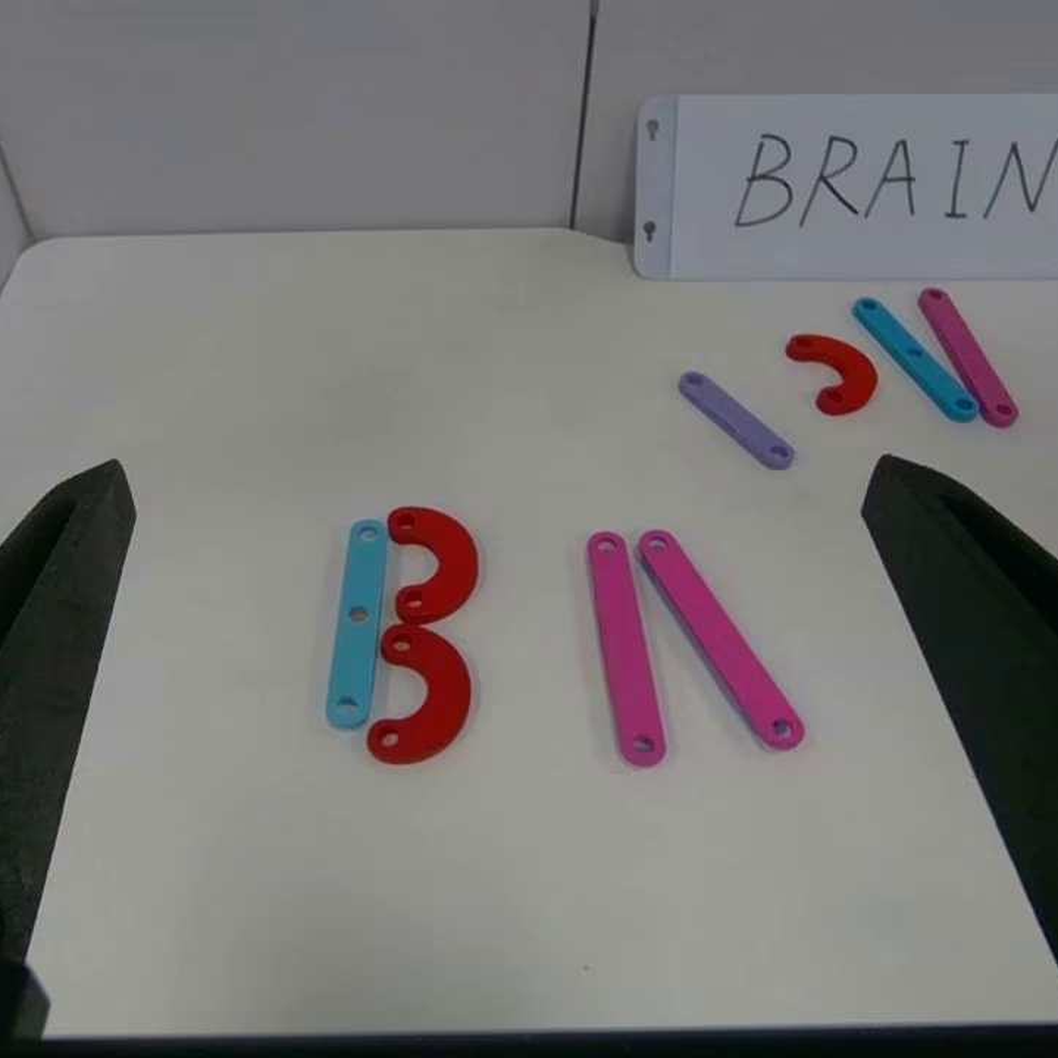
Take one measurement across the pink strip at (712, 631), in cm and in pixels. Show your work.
True size ≈ 12.8 cm
Opposite edges: (645, 533), (791, 746)
Size in pixels = √((791 - 645)² + (746 - 533)²) = 258 px
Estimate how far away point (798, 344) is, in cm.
58.8
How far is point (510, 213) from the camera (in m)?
0.686
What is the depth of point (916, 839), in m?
0.386
